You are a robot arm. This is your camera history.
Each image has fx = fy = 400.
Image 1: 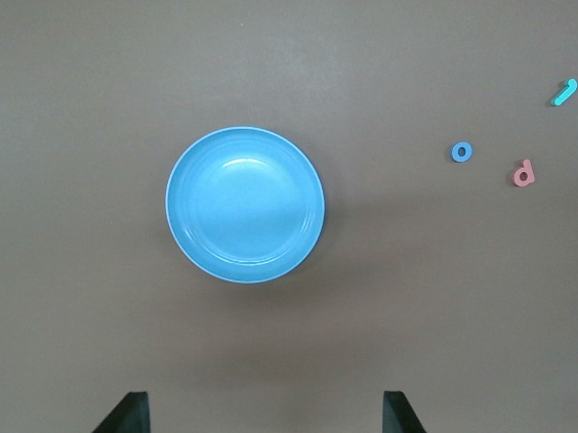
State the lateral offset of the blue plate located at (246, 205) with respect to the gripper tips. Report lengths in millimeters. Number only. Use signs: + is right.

-49

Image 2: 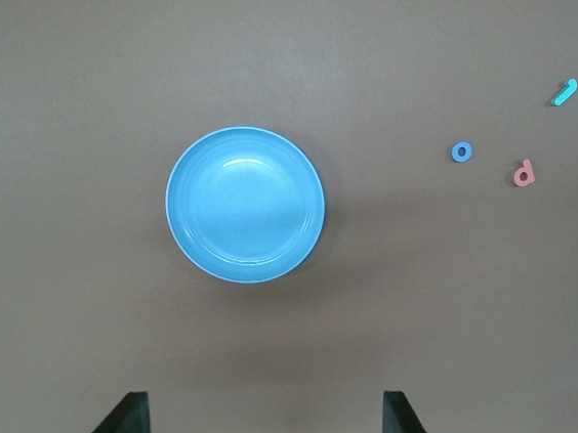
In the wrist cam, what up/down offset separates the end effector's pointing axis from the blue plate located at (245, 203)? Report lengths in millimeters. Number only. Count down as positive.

-92

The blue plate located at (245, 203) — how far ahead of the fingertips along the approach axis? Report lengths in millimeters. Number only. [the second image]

358

